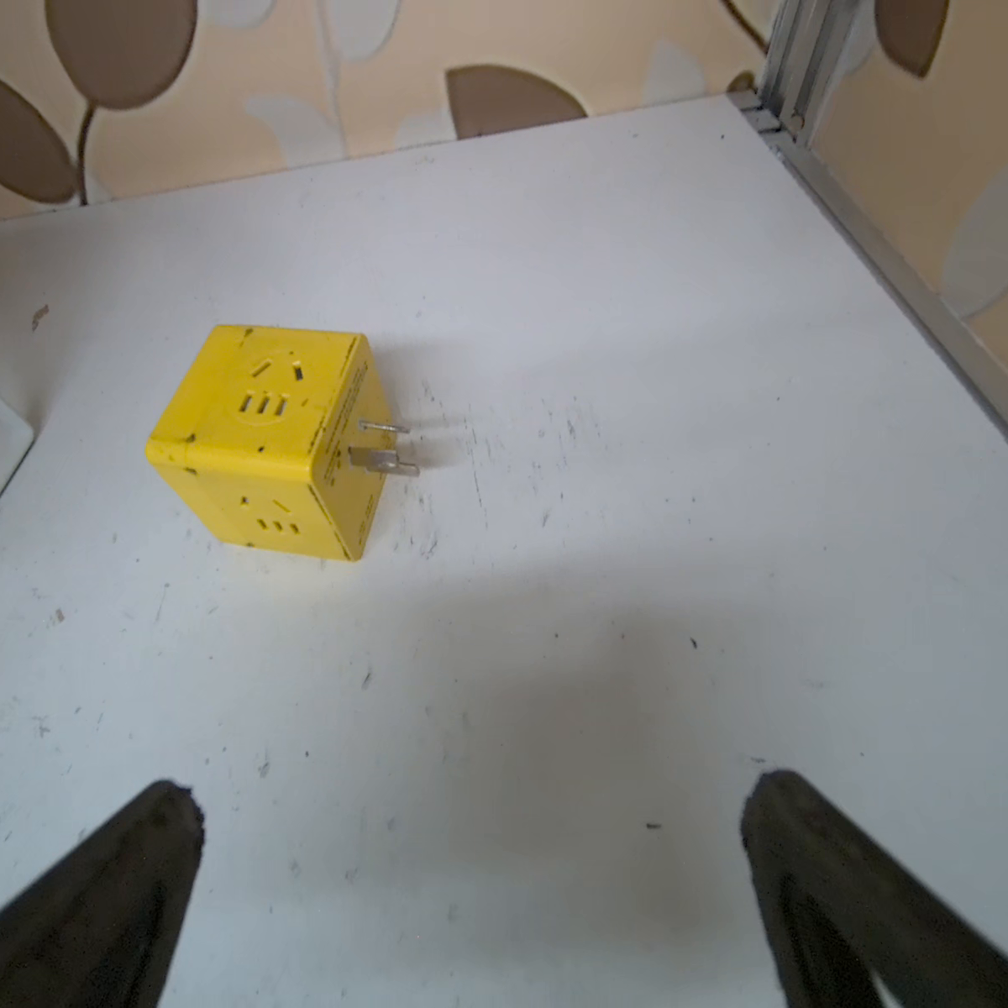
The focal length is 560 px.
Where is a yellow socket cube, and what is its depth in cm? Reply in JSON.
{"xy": [266, 443], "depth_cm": 17.7}
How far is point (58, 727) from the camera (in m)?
0.196
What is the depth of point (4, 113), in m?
0.360
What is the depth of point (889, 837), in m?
0.159
